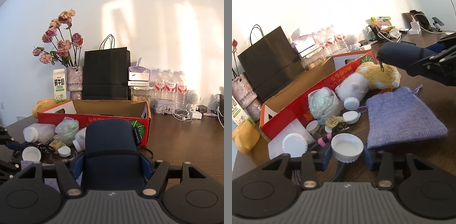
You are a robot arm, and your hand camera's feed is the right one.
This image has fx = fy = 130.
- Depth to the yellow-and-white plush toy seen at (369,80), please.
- 25.0 centimeters
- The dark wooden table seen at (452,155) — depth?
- 10.3 centimeters
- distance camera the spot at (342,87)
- 25.0 centimeters
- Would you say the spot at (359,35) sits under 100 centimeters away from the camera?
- Yep
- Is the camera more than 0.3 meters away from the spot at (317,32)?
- Yep
